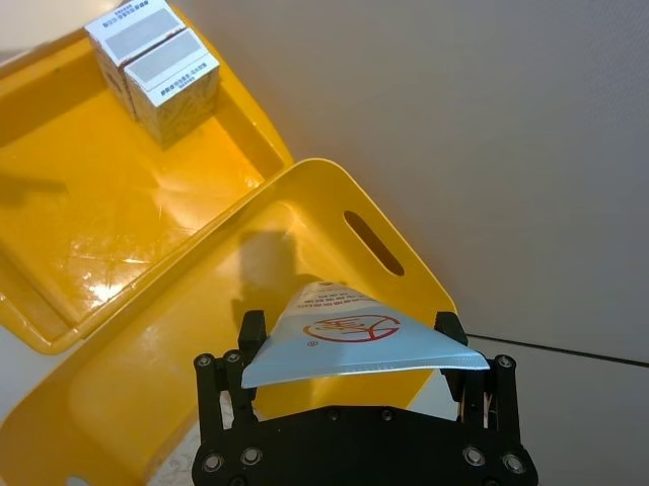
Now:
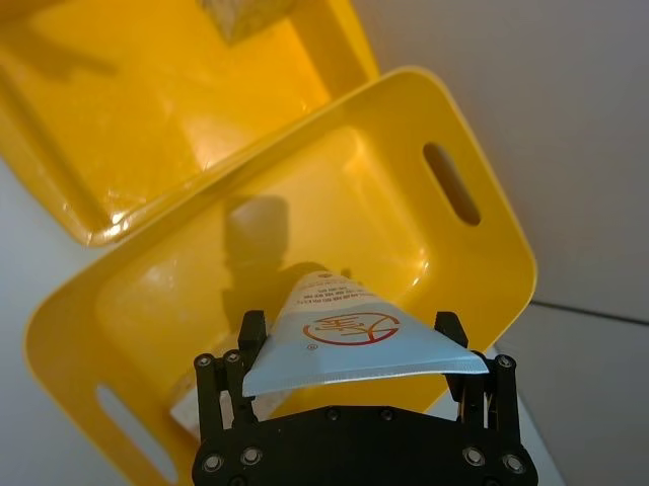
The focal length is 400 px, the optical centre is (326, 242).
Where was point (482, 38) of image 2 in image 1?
[364, 130]
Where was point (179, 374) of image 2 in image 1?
[154, 448]
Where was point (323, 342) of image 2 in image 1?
moved
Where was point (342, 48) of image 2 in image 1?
[259, 141]
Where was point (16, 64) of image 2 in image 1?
out of view
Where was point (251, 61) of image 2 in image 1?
[186, 158]
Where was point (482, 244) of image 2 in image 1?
[411, 290]
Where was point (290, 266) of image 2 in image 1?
hidden
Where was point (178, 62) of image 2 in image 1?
[121, 171]
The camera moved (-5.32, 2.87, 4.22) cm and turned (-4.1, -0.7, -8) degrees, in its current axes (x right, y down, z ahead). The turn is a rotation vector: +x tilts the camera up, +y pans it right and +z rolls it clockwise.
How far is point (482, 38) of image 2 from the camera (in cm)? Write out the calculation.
In image 1: (364, 130)
Lens distortion: small
With the camera's turn undone = (364, 130) rotated by (4.1, 0.7, 8) degrees = (387, 105)
Disparity in x = 387 − 482 = -95 px
Pixels from centre = 387 − 326 = 61 px
Depth = (focal length × move right − pixels from centre × move ahead) / disparity = (400 × (-5.32) − 61 × 4.22) / (-95) = (-2128 − 257.42) / (-95) = -2385.42 / (-95) = 25.1 cm
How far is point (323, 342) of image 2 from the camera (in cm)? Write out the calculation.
In image 1: it moved, so can't triangulate
Depth by eye ≈ 15.1 cm
